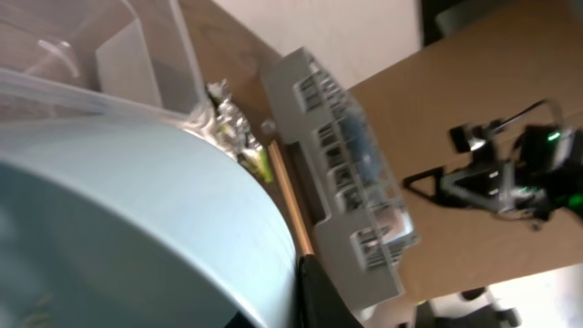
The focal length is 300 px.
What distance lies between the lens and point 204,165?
0.259 ft

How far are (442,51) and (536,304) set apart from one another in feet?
9.740

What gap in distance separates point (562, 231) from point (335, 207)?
2.729 ft

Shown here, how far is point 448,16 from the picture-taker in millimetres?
1010

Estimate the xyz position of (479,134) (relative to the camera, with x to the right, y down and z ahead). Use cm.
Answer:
(26.2, -4.2, 41.4)

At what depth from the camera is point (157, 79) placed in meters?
0.205

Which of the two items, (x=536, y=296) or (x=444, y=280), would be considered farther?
(x=536, y=296)

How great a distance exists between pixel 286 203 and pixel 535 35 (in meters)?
1.002

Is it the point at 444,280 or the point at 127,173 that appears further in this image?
the point at 444,280

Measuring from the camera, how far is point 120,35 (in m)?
0.222

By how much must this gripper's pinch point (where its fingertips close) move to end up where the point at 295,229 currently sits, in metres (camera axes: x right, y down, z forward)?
(0.004, 0.061, 0.340)

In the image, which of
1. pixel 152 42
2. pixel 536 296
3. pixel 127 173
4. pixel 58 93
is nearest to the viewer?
pixel 127 173

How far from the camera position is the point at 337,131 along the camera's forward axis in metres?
0.509

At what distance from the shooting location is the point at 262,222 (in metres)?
0.080

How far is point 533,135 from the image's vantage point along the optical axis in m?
0.417

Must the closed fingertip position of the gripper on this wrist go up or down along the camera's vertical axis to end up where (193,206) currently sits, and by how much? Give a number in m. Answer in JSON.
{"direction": "up", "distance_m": 0.025}

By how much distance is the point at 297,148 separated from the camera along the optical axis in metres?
0.535

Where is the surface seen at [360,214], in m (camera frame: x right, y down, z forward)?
(0.107, 0.081, 0.478)

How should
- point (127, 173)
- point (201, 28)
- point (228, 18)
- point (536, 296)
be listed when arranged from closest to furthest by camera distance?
point (127, 173) < point (201, 28) < point (228, 18) < point (536, 296)

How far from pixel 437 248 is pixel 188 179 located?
43.94 inches

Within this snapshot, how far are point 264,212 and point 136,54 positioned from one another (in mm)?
193

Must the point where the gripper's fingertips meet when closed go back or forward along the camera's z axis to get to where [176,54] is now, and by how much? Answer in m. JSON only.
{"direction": "forward", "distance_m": 0.106}

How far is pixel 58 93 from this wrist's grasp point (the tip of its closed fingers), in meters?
0.110

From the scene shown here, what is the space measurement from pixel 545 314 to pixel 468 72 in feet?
9.697

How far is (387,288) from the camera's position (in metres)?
0.450

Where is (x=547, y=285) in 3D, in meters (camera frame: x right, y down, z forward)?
(2.307, 1.101, 2.660)

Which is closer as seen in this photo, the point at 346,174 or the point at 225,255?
the point at 225,255
